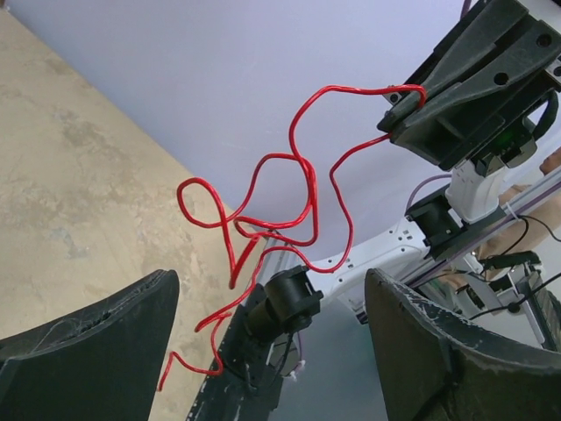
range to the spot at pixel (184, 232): 695 millimeters
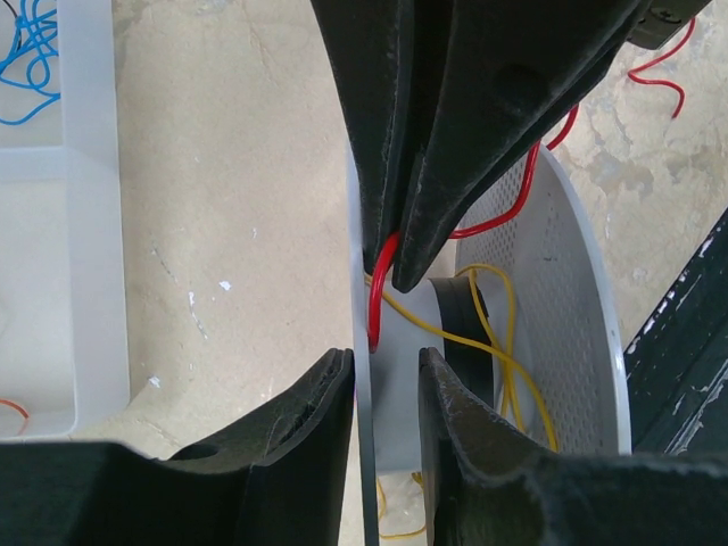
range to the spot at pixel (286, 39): 325 millimeters
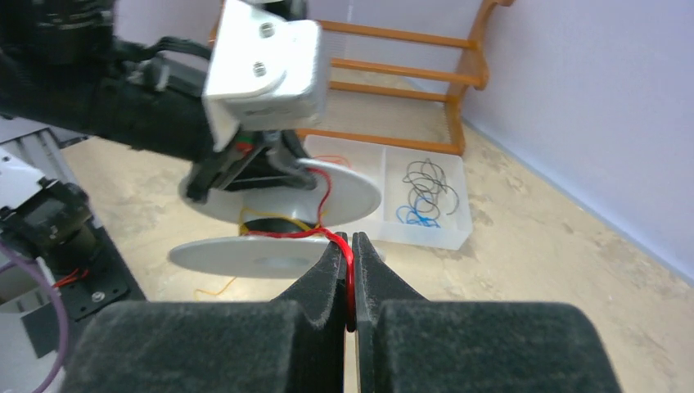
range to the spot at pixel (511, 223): 653 millimeters
